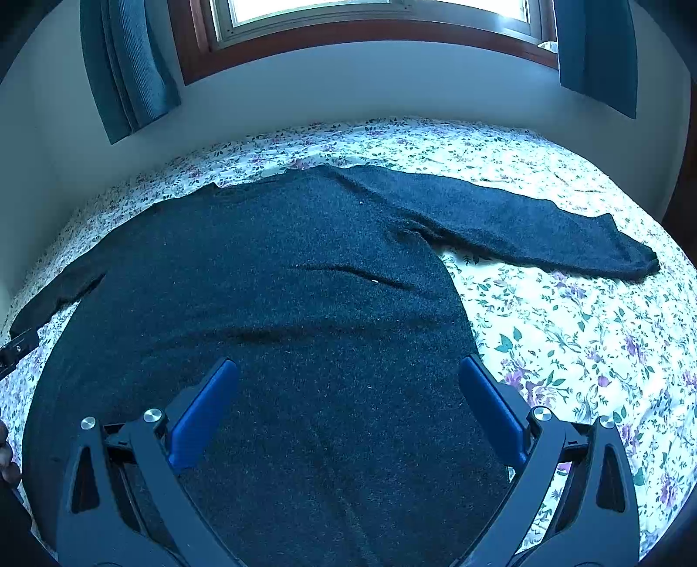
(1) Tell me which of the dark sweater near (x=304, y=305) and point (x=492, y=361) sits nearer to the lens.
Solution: Of the two, the dark sweater near (x=304, y=305) and point (x=492, y=361), the one nearest the camera is point (x=492, y=361).
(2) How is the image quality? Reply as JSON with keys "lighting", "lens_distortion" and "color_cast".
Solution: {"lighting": "daylight from a window", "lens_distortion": "wide-angle curving", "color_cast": "bluish"}
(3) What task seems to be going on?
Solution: Probably folding or flattening a garment
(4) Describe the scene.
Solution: A dark long-sleeved top is spread out on a bed with a white floral cover. Behind it are a pale wall, blue curtains and a wood-framed window. Two gripper fingers with blue pads reach in from the bottom of the view.
